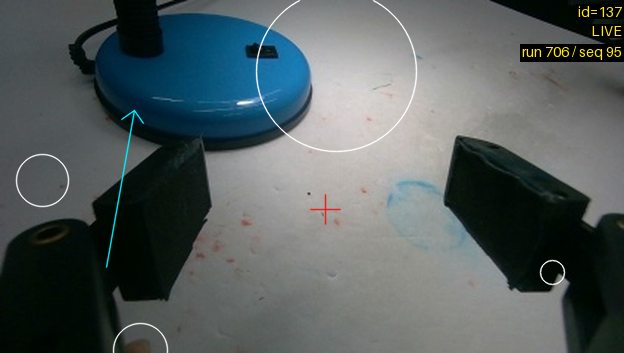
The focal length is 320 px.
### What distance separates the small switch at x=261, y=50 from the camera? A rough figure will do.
22cm

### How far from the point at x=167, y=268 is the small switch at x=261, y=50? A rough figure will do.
19cm

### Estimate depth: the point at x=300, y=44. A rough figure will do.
30cm

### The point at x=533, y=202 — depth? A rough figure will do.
7cm

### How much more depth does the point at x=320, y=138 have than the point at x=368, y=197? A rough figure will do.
3cm

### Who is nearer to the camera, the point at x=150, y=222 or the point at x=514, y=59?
The point at x=150, y=222

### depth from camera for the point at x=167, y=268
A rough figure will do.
7cm

